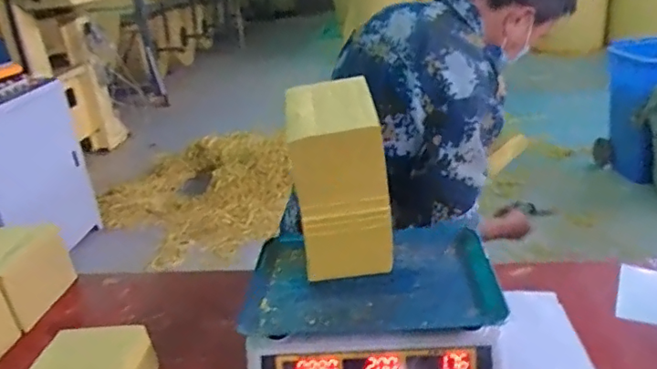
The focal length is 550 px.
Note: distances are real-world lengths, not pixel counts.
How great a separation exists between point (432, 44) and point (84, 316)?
0.76 meters

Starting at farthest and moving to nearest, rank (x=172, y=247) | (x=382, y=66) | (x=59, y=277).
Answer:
(x=172, y=247) > (x=382, y=66) > (x=59, y=277)

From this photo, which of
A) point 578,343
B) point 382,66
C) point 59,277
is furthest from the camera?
point 382,66

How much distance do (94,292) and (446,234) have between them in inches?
23.77

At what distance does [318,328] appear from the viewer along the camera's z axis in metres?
0.66

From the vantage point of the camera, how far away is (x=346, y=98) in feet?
2.51

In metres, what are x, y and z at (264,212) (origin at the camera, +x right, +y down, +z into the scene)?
(-0.335, 0.148, 2.864)

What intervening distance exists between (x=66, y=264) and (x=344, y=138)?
1.846 feet

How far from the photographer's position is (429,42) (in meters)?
0.99

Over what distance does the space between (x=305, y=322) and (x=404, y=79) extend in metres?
0.54

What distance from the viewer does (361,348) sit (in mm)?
653

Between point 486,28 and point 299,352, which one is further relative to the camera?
point 486,28

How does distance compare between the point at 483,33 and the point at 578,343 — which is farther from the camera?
the point at 483,33

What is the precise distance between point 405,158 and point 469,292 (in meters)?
0.40

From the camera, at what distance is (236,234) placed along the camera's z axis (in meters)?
2.81

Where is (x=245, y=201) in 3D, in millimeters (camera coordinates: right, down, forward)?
(-441, 92, 2934)

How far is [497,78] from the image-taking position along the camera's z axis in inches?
38.60

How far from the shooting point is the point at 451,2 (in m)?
1.06

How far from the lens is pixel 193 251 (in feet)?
8.51

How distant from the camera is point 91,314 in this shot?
35.08 inches

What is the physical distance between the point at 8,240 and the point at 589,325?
0.93m

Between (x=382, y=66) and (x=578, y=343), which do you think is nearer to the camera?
(x=578, y=343)

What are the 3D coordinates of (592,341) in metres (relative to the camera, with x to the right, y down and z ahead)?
(0.372, 0.221, 0.762)
